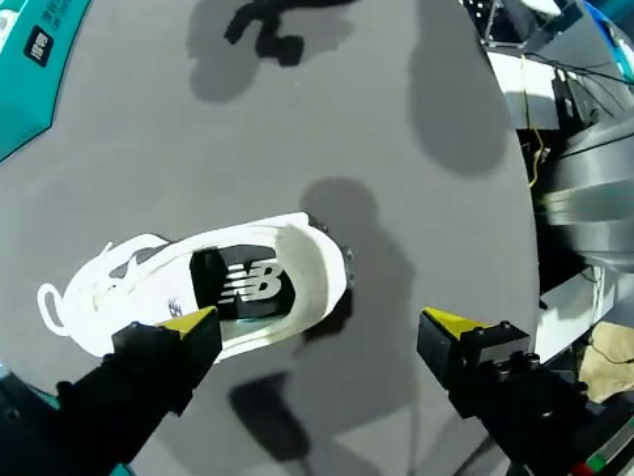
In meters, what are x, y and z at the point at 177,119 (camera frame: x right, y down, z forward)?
(-0.146, -0.117, 0.239)

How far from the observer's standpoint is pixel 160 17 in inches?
9.14

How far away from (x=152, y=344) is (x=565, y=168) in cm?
73.4

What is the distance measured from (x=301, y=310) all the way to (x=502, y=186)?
0.837ft

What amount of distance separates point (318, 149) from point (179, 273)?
0.16 metres

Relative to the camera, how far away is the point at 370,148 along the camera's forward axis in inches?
9.78

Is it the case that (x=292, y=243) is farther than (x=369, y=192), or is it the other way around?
(x=369, y=192)

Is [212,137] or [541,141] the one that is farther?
[541,141]

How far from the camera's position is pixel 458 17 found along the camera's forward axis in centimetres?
24.8

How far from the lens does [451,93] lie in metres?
0.25

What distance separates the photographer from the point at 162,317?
0.504 ft

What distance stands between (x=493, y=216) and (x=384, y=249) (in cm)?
13.1

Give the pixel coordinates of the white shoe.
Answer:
(204, 283)

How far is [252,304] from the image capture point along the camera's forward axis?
20.8 centimetres

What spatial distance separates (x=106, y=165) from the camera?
0.24m

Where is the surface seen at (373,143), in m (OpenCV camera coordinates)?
(0.053, -0.090, 0.248)

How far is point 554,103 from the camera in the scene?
482 millimetres
